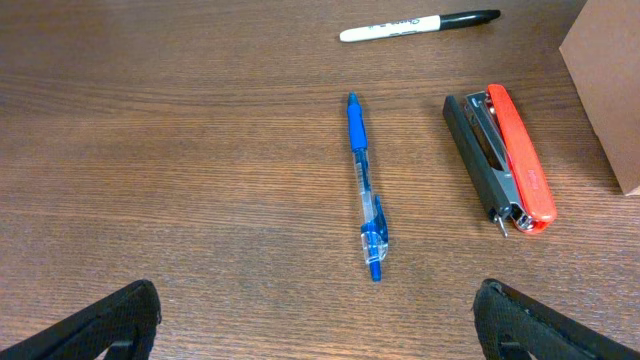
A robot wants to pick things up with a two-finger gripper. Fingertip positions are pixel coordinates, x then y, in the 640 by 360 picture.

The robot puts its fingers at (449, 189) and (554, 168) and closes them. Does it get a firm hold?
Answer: Yes

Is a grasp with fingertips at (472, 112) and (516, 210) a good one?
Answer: No

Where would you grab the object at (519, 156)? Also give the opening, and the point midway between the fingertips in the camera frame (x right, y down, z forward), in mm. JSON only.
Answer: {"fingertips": [[448, 168], [540, 151]], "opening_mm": 60, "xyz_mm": [113, -13, 210]}

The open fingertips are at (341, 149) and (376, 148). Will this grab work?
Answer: Yes

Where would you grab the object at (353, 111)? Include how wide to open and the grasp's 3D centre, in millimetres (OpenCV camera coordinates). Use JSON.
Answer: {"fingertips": [[341, 178], [385, 173]], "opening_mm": 30, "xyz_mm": [29, -3, 222]}

